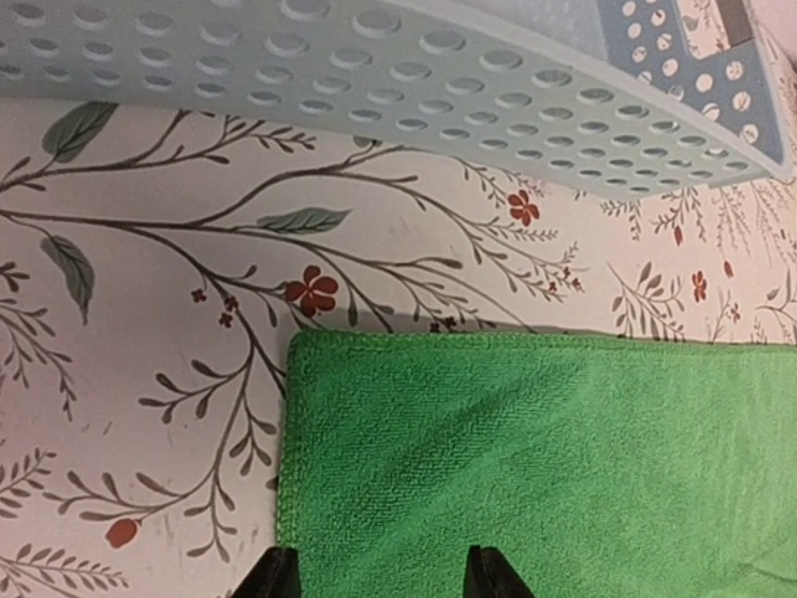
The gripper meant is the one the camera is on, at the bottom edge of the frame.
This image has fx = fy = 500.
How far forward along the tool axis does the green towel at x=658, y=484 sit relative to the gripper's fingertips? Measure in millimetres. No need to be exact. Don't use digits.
ninety-two millimetres
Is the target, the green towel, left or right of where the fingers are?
right
